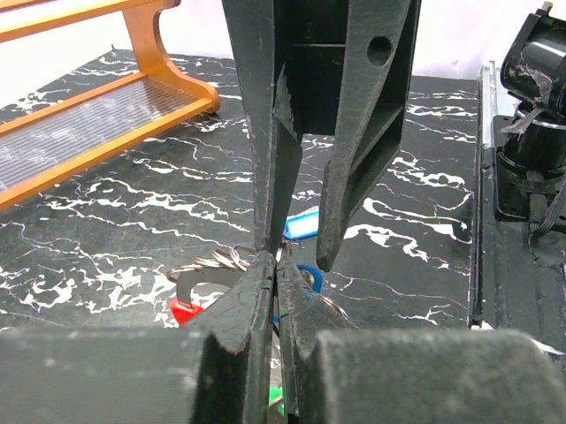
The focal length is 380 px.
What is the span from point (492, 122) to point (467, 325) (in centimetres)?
31.6

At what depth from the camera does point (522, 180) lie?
1.264ft

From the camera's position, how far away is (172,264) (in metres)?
0.338

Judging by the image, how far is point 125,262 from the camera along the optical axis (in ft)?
1.124

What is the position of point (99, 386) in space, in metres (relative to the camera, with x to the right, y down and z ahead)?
(-0.015, 0.014, 0.030)

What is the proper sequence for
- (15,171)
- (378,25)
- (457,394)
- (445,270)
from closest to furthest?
(457,394), (378,25), (445,270), (15,171)

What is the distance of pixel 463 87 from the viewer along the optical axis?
1.889 ft

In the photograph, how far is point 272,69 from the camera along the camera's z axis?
0.138 metres

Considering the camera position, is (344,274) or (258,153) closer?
(258,153)

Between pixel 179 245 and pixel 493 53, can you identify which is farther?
pixel 493 53

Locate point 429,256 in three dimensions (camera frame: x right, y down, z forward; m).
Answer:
(0.127, 0.039, 0.330)

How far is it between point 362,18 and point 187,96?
0.476m

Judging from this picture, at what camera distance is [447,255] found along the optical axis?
1.080 feet

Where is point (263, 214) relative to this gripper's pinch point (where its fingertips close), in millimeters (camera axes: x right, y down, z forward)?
(-4, -18, -3)

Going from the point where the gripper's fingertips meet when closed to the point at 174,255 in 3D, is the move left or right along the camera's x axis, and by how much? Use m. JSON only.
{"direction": "left", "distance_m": 0.095}

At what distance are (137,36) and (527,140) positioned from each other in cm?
53.7

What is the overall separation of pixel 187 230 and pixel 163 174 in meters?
0.105

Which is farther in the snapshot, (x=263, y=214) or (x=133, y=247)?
(x=133, y=247)

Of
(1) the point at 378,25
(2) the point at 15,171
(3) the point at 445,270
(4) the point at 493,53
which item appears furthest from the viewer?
(4) the point at 493,53

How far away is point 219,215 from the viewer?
385 mm

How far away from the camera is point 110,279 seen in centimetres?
32.9

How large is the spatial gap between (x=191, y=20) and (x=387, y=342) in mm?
816

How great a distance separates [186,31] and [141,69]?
19.0 centimetres

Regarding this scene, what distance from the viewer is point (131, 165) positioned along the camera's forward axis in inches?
18.17

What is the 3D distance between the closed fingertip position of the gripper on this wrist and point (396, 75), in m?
0.088

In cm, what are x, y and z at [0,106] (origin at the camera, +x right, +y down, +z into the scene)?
(-46.1, -17.2, 61.5)

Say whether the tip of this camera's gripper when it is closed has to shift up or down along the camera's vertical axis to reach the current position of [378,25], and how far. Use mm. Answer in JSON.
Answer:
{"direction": "up", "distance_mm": 80}
